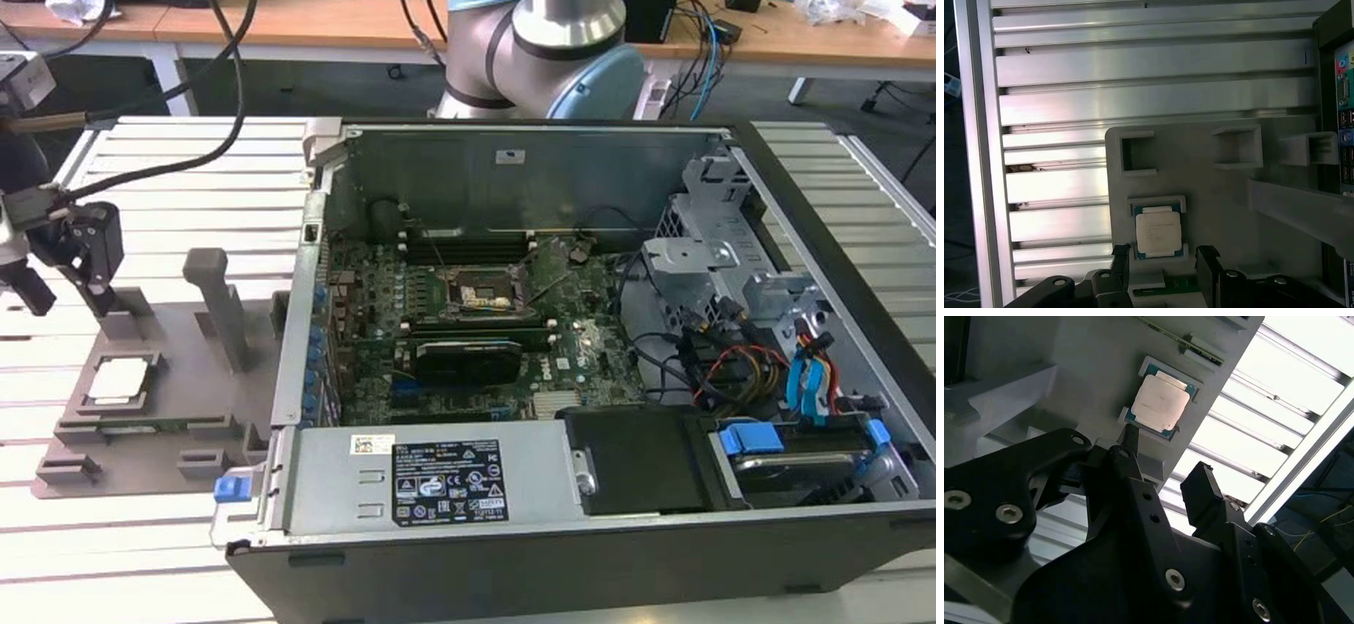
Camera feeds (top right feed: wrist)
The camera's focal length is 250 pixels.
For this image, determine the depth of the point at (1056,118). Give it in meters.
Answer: The camera is 0.26 meters from the point at (1056,118).
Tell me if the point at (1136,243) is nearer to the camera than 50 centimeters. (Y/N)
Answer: Y
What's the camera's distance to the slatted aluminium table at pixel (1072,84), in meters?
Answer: Approximately 0.26 meters.
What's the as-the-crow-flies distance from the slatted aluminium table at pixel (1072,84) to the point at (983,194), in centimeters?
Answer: About 14 centimeters apart.
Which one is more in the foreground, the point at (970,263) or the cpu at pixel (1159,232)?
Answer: Going with the cpu at pixel (1159,232).
